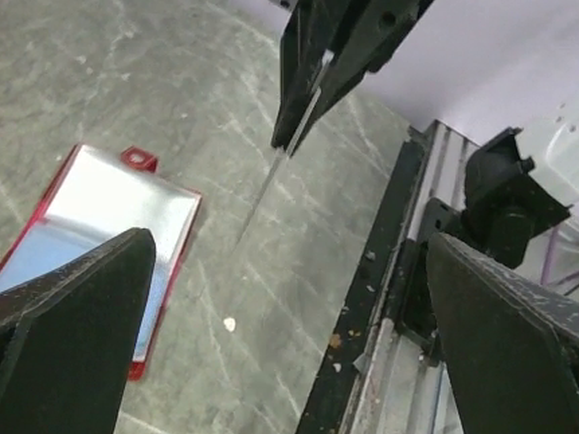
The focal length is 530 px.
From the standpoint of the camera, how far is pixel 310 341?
401 mm

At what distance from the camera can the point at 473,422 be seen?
12.0cm

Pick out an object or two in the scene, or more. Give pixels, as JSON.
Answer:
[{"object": "card", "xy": [258, 202]}]

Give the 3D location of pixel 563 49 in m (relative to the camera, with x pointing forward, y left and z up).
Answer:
(0.628, -0.338, 0.207)

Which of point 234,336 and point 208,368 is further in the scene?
point 234,336

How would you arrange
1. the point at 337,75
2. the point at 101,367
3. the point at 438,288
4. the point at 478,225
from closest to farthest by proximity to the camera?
1. the point at 101,367
2. the point at 438,288
3. the point at 337,75
4. the point at 478,225

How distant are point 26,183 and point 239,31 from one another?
36.7 cm

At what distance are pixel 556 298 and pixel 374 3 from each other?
178 mm

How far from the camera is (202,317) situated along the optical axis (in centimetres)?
37.2

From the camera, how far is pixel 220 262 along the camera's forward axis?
0.410 m

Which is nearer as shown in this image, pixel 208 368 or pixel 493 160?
pixel 208 368

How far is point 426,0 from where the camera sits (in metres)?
0.261

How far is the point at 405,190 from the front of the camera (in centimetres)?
61.3

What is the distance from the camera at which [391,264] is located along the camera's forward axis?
51.4 cm

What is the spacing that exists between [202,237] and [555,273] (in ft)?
1.614

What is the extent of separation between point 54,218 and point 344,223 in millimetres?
259

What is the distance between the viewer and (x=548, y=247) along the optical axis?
69.0cm

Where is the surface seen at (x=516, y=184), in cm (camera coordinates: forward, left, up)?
(40.0, -17.4, 2.5)
